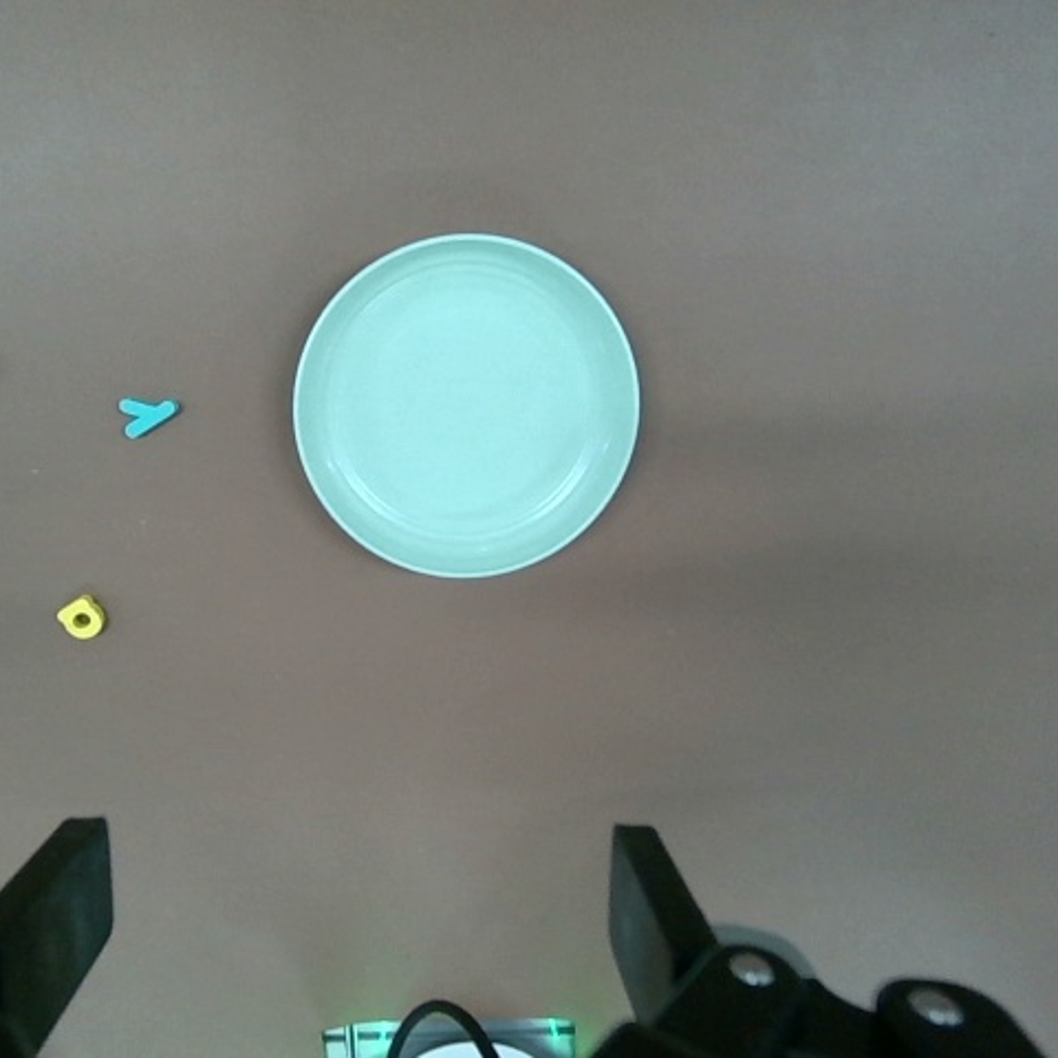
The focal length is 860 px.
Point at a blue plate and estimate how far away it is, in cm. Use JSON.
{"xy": [466, 408], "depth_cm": 51.0}
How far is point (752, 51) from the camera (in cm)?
45.6
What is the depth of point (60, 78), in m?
0.46
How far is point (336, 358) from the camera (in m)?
0.49
